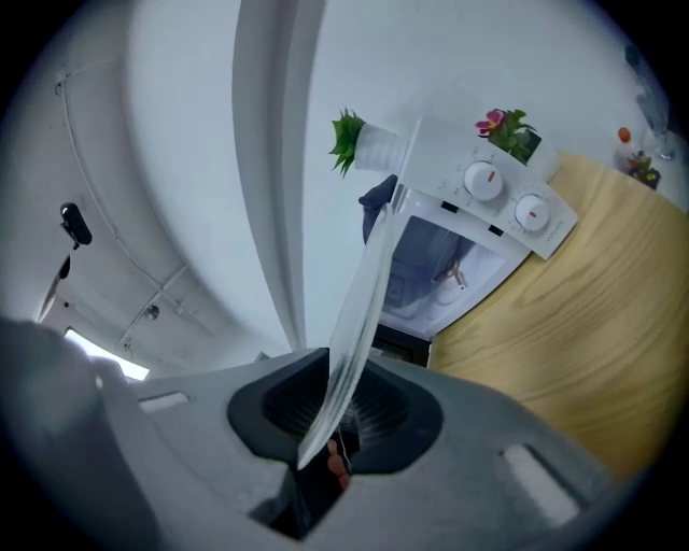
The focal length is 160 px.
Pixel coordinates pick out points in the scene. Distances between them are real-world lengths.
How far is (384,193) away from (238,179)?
18.97 inches

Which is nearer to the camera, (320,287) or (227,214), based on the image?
(227,214)

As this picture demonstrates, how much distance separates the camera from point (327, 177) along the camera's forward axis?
507mm

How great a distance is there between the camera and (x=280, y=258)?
832mm

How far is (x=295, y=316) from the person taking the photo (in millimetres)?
1257

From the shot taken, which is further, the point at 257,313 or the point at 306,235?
the point at 257,313

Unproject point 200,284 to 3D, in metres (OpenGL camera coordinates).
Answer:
(-1.774, -0.137, -1.642)

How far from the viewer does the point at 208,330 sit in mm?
2024

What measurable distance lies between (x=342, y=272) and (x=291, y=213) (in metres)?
0.38

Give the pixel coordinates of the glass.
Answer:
(362, 311)

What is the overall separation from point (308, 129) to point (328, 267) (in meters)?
0.60

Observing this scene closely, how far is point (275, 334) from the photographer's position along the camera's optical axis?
1803 mm

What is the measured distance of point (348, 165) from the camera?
1.049 ft

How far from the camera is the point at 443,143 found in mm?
119

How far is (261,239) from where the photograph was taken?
0.64 m

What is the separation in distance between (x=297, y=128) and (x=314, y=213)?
31.7cm

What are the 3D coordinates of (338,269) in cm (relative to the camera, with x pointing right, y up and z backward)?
(-2.5, 2.1, -83.2)

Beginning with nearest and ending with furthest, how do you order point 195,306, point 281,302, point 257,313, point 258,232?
point 258,232 < point 281,302 < point 257,313 < point 195,306
